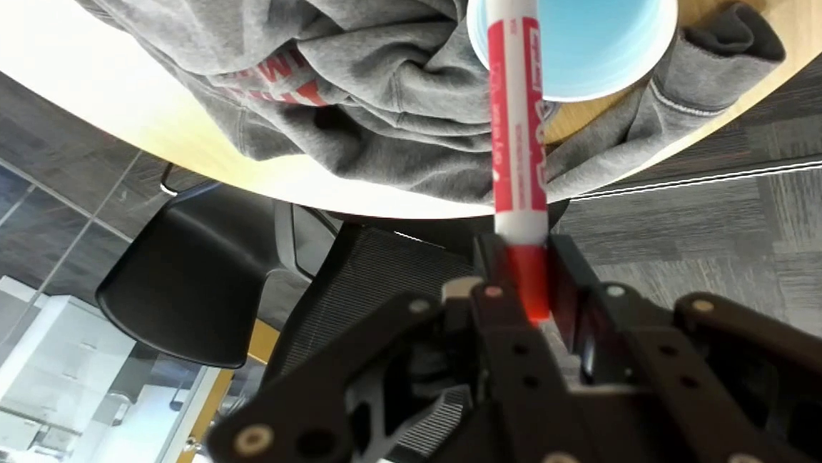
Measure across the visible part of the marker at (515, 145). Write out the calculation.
Physical size ≈ 1.6 cm
Edge pixels: (492, 146), (542, 144)
Size in pixels = √((542 − 492)² + (146 − 144)²) = 50 px
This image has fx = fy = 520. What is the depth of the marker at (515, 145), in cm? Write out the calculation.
Distance from the camera = focal length × physical size / size in pixels = 520 × 1.6 / 50 = 16.6 cm
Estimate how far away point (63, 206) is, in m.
2.683
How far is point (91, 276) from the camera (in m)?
3.435
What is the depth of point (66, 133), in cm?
216.5
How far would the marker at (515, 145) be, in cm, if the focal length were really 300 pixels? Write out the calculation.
Distance from the camera = focal length × physical size / size in pixels = 300 × 1.6 / 50 = 9.6 cm
